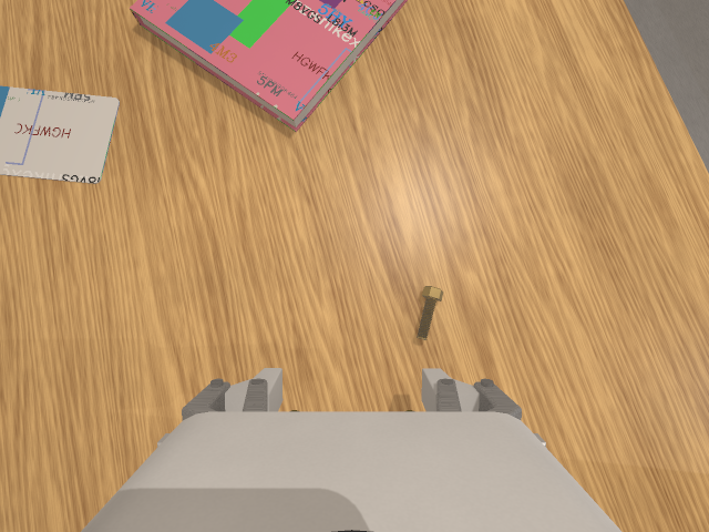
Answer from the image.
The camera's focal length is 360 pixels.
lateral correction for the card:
16.9 cm left
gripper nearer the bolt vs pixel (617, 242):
the bolt
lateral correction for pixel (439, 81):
5.4 cm right
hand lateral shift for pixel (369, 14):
1.0 cm right
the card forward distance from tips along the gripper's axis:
6.0 cm
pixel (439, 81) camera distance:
22.4 cm
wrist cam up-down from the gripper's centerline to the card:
12.2 cm up
